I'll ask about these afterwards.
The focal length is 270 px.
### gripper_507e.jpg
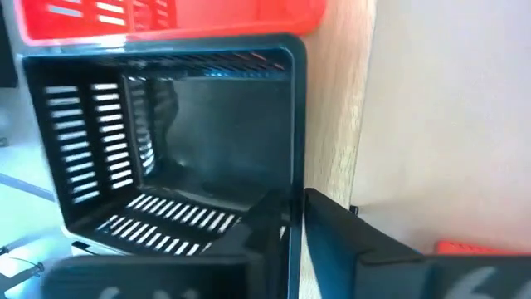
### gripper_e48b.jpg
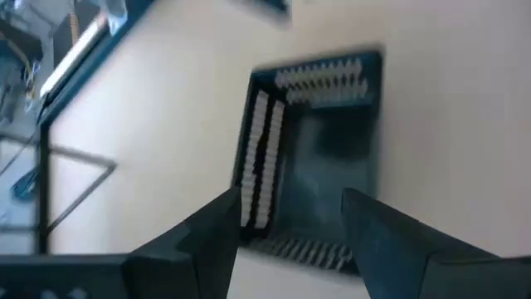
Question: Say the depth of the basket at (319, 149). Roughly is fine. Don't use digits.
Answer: Ten inches.

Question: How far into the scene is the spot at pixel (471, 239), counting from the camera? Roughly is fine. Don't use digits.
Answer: Seven inches.

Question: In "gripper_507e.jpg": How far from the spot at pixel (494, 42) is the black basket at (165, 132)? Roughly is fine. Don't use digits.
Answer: Eleven inches.

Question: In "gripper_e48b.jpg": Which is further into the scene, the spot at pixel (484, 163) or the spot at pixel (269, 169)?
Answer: The spot at pixel (269, 169).

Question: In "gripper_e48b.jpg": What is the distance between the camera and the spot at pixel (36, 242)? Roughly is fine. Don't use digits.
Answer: Eighteen inches.

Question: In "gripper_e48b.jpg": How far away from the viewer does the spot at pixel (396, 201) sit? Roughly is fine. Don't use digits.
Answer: Eight inches.

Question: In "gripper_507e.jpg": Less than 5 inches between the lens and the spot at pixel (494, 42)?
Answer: No.

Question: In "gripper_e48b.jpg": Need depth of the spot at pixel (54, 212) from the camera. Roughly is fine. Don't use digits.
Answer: Nineteen inches.

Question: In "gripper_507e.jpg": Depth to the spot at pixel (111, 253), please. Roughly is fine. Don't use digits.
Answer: Six inches.

